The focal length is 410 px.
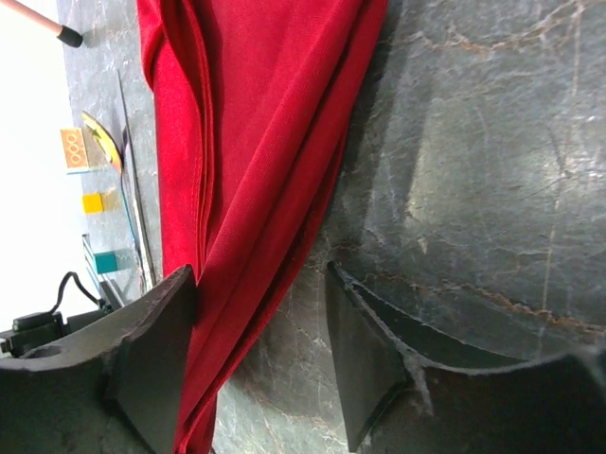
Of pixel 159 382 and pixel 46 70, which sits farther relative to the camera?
pixel 46 70

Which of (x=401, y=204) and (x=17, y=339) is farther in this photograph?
(x=17, y=339)

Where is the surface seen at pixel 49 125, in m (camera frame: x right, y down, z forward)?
(-0.453, -0.183, 0.690)

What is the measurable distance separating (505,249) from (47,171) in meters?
0.803

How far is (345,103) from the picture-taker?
4.89 inches

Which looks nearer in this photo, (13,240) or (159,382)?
(159,382)

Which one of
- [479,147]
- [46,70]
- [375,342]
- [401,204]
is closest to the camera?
[375,342]

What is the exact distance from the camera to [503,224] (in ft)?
0.331

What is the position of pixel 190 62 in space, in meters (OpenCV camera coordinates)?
(-0.053, -0.078, 0.190)

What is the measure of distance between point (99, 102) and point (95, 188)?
16.3 cm

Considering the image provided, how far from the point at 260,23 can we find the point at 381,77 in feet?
0.212

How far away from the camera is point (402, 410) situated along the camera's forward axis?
0.211 ft

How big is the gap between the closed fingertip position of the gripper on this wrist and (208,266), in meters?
0.019

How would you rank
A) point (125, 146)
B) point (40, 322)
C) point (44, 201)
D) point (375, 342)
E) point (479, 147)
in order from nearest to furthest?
point (375, 342) → point (479, 147) → point (125, 146) → point (40, 322) → point (44, 201)

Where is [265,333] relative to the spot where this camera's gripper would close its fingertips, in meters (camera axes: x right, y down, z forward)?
(-0.003, 0.037, 0.059)

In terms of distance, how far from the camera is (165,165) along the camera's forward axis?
24.5 cm

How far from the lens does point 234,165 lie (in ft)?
0.630

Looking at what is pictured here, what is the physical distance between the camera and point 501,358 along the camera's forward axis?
7.6cm

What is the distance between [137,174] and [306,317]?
0.258m

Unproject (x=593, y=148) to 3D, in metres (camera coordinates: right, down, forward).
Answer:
(0.056, -0.015, 0.085)

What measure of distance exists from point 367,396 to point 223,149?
0.467 ft

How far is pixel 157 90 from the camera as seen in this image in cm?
22.8

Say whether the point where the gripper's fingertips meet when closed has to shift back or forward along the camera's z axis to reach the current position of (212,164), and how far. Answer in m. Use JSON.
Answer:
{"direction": "forward", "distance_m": 0.056}

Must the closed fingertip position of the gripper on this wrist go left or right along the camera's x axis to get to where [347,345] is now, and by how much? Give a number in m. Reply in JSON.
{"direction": "right", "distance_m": 0.027}

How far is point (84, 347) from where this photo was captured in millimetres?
73

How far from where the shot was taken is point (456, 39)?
0.336ft
